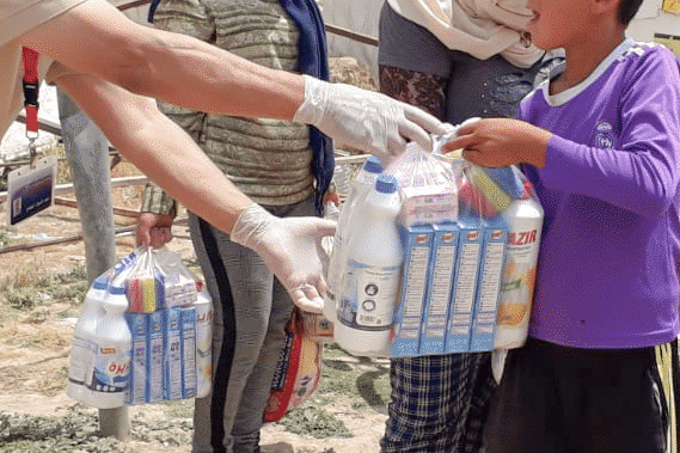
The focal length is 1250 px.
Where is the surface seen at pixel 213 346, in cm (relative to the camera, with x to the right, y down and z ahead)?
(-38, 36, 389)

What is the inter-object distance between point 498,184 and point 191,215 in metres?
1.70

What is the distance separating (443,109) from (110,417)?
5.98 feet

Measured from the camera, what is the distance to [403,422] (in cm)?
315

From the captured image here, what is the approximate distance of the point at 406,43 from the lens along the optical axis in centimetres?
338

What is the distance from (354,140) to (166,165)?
471 millimetres

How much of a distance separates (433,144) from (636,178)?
41 centimetres

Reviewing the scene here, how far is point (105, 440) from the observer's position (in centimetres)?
453

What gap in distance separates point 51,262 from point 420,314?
513 centimetres

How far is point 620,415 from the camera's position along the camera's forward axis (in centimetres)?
247

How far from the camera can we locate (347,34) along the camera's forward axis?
7.37m

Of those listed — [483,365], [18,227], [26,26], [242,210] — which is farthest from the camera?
[18,227]

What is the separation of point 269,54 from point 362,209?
59.2 inches

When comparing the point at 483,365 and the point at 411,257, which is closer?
the point at 411,257

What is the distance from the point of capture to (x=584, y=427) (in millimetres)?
2508

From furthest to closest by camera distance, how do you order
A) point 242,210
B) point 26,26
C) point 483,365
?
1. point 483,365
2. point 242,210
3. point 26,26

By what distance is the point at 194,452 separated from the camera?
4.01 metres

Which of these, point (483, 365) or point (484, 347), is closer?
point (484, 347)

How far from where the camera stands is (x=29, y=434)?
4.56m

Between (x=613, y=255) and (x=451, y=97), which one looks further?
(x=451, y=97)

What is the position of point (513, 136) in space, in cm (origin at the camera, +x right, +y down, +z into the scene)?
(32, -17, 231)

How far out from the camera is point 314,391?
4870 millimetres

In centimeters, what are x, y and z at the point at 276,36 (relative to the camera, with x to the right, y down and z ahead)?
(-19, -57, 376)
